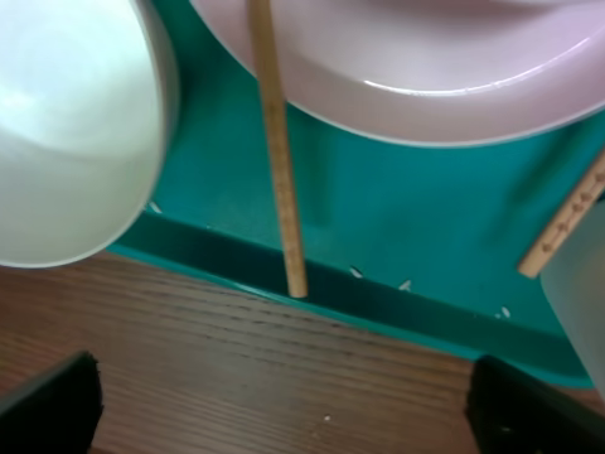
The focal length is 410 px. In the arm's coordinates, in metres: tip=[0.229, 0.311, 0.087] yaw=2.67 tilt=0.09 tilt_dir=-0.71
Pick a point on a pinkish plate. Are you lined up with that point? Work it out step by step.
Pinkish plate: at (434, 73)
Where the gripper would land: (298, 258)
Error right in the picture ≈ 0.045 m
Error up in the picture ≈ 0.062 m
Picture right, in the arm's axes = (cos(yaw), sin(yaw)) = (cos(2.67), sin(2.67)) = (-0.891, 0.454)
Picture up, in the arm's axes = (-sin(yaw), cos(yaw)) = (-0.454, -0.891)
Move = error right × picture right + error up × picture up = 0.045 × (-0.891, 0.454) + 0.062 × (-0.454, -0.891) = (-0.068, -0.035) m
Target = tip + move = (0.229, 0.311) + (-0.068, -0.035) = (0.161, 0.276) m
Length of the move = √((-0.068)² + (-0.035)²) = 0.076 m
Lined up (within 0.02 m)? 0.076 ≥ 0.02, so no
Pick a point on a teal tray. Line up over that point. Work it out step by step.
Teal tray: at (429, 216)
Where the gripper would land: (298, 258)
Error right in the picture ≈ 0.053 m
Error up in the picture ≈ 0.007 m
Picture right, in the arm's axes = (cos(yaw), sin(yaw)) = (cos(2.67), sin(2.67)) = (-0.891, 0.454)
Picture up, in the arm's axes = (-sin(yaw), cos(yaw)) = (-0.454, -0.891)
Move = error right × picture right + error up × picture up = 0.053 × (-0.891, 0.454) + 0.007 × (-0.454, -0.891) = (-0.050, 0.018) m
Target = tip + move = (0.229, 0.311) + (-0.050, 0.018) = (0.179, 0.329) m
Length of the move = √((-0.050)² + 0.018²) = 0.053 m
Lined up before moving (within 0.02 m)? 0.053 ≥ 0.02, so no
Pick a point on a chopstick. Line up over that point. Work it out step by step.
Chopstick: at (269, 67)
Where the gripper would land: (298, 258)
Error right in the picture ≈ -0.010 m
Error up in the picture ≈ 0.064 m
Picture right, in the arm's axes = (cos(yaw), sin(yaw)) = (cos(2.67), sin(2.67)) = (-0.891, 0.454)
Picture up, in the arm's axes = (-sin(yaw), cos(yaw)) = (-0.454, -0.891)
Move = error right × picture right + error up × picture up = -0.010 × (-0.891, 0.454) + 0.064 × (-0.454, -0.891) = (-0.020, -0.062) m
Target = tip + move = (0.229, 0.311) + (-0.020, -0.062) = (0.209, 0.249) m
Length of the move = √((-0.020)² + (-0.062)²) = 0.065 m
Lined up before moving (within 0.02 m)? 0.065 ≥ 0.02, so no
